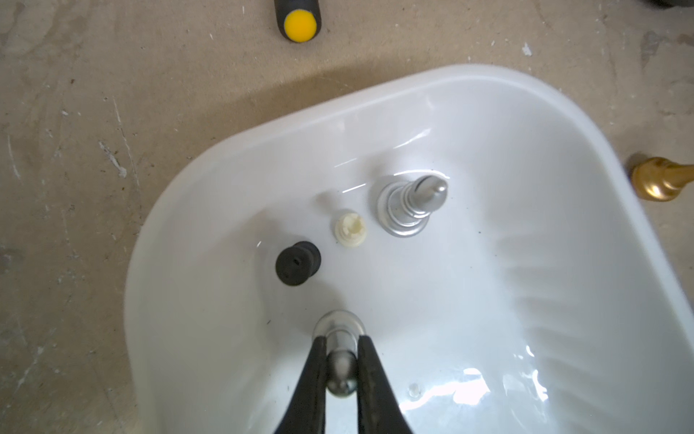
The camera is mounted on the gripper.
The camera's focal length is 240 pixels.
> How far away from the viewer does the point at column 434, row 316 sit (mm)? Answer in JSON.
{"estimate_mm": 134}
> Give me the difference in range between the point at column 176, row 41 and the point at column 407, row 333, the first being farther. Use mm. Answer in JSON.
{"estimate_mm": 22}
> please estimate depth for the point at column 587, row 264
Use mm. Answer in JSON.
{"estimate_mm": 90}
